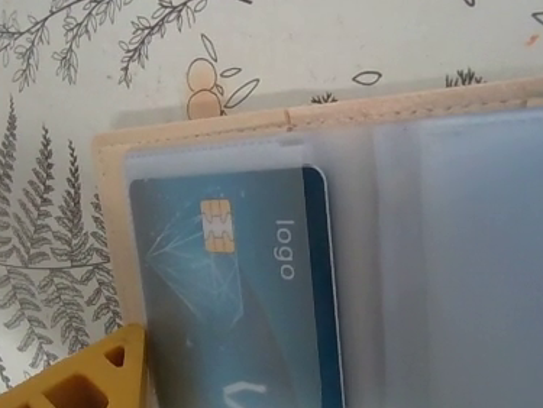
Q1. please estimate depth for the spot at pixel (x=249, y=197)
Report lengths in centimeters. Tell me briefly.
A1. 11 centimeters from the camera.

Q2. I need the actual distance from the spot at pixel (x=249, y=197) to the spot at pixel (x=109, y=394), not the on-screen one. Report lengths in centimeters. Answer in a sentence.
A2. That's roughly 5 centimeters.

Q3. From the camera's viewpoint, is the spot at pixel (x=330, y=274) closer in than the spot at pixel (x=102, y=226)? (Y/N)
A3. Y

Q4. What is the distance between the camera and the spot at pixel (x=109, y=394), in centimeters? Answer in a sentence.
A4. The camera is 12 centimeters from the spot at pixel (x=109, y=394).

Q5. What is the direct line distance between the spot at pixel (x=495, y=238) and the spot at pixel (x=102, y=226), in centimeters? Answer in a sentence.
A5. The distance is about 11 centimeters.

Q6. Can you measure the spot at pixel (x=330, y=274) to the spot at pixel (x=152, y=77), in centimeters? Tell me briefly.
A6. Close to 7 centimeters.

